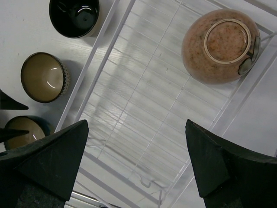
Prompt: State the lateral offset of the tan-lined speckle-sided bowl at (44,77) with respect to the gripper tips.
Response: 24.1cm to the left.

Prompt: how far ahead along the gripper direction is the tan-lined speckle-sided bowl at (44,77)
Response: Close to 23.8cm.

